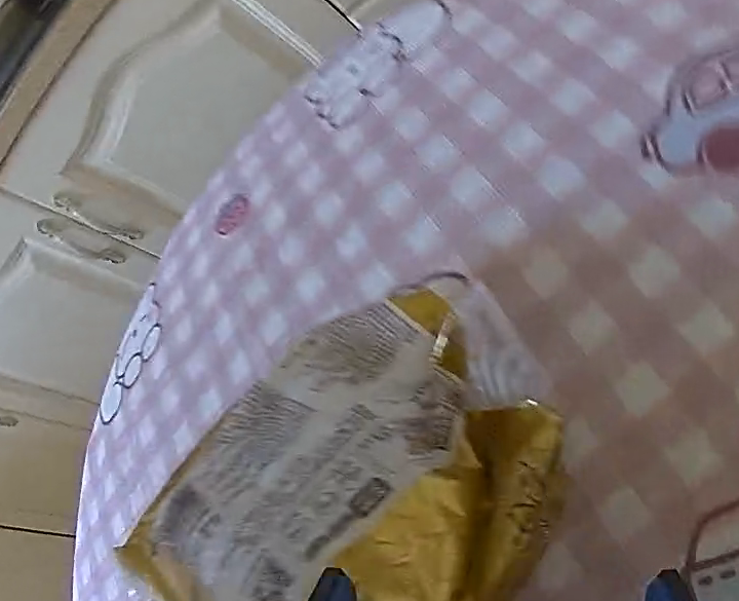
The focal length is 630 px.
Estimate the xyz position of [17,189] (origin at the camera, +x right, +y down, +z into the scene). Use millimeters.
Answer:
(-438, -154, 691)

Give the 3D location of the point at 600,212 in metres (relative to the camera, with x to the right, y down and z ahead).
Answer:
(0.070, -0.029, 0.187)

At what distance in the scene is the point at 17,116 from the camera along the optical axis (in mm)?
621

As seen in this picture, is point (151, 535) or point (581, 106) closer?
point (151, 535)

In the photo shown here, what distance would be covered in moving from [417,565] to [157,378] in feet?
0.746

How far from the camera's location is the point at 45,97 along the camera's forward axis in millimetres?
621

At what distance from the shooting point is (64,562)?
124.0 cm

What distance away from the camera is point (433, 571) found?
0.406ft

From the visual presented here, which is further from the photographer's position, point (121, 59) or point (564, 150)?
point (121, 59)

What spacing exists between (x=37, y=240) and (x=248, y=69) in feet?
1.140

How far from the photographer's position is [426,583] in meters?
0.123

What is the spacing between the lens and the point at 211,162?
780 mm

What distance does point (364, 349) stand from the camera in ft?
0.596

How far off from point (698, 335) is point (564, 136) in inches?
3.42

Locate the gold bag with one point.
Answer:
(376,474)

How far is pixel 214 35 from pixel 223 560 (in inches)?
24.77

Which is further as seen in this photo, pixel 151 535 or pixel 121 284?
pixel 121 284

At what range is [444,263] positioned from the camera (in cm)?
21.9
